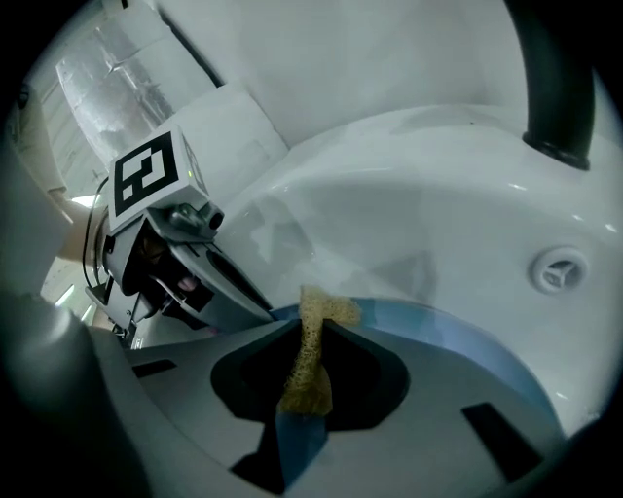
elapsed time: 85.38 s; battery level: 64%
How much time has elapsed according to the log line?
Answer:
The elapsed time is 85.38 s.
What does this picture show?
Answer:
A gripper holds a yellowish sponge over a glossy white basin, with another mechanical gripper bearing a square marker at the left.
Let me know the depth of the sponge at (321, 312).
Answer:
110 millimetres
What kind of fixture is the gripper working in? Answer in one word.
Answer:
Sink
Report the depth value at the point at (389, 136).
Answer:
96 millimetres
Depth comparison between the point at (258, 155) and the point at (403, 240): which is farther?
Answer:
the point at (258, 155)
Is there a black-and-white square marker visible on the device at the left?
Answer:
Yes, there is.
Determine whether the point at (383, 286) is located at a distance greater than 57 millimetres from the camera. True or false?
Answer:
true
